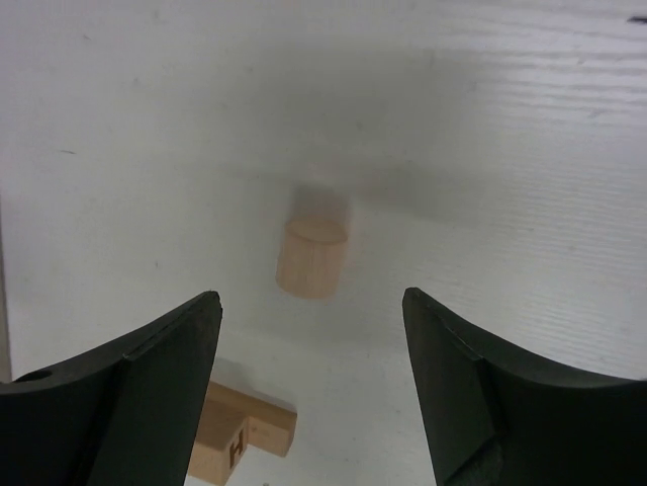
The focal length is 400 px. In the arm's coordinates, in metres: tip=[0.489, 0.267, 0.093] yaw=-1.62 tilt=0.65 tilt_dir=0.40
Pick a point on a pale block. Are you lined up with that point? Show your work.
Pale block: at (312, 258)
Where the gripper would land if lowered vertically: (346, 258)
Gap right in the picture ~ -0.012 m
Gap up in the picture ~ 0.002 m
Picture right, in the arm's axes = (cos(yaw), sin(yaw)) = (cos(-1.62), sin(-1.62)) = (-0.049, -0.999)
Picture up, in the arm's axes = (-sin(yaw), cos(yaw)) = (0.999, -0.049)
Move = gap right * picture right + gap up * picture up = -0.012 * (-0.049, -0.999) + 0.002 * (0.999, -0.049) = (0.003, 0.012) m
Goal = tip + move = (0.489, 0.267) + (0.003, 0.012) = (0.492, 0.279) m
Distance to move = sqrt(0.003**2 + 0.012**2) = 0.012 m
Lined up (within 0.02 m)? 0.012 < 0.02, so yes
